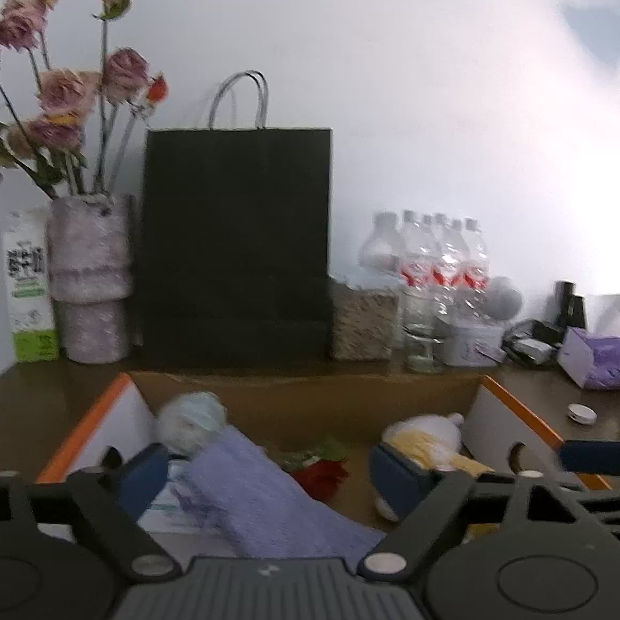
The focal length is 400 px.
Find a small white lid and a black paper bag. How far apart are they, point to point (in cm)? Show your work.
Small white lid: pixel (585, 416), depth ≈ 38.0 cm
Black paper bag: pixel (236, 204), depth ≈ 49.7 cm
Difference across the image ≈ 52.2 cm
Depth difference = 49.7 - 38.0 = 11.7 cm
Distance = √(difference across the image² + depth difference²) = √(52.2² + 11.7²) = 53.5 cm
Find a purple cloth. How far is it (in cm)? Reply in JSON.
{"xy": [263, 510], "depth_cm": 18.4}
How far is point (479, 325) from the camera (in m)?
0.57
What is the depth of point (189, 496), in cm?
15.8
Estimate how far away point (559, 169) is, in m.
0.60
